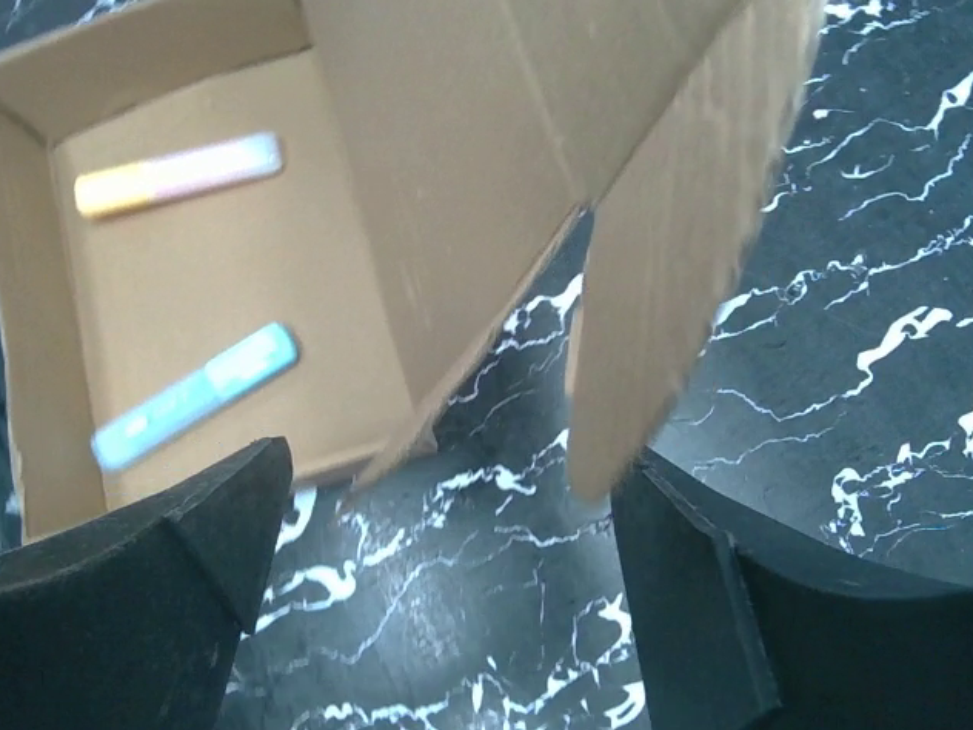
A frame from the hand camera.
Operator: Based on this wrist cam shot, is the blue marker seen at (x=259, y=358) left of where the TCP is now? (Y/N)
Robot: Y.
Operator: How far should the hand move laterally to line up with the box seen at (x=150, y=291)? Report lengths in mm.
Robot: left by 178
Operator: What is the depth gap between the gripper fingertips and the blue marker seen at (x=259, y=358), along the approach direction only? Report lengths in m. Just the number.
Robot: 0.150
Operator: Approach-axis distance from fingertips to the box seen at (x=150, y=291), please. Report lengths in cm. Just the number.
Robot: 20.1
